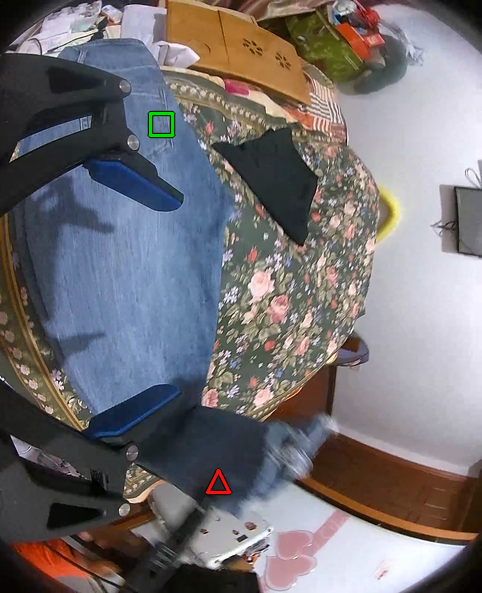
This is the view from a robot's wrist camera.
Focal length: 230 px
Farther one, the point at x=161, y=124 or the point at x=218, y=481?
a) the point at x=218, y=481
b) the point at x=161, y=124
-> b
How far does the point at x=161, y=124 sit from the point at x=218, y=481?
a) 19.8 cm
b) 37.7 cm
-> b
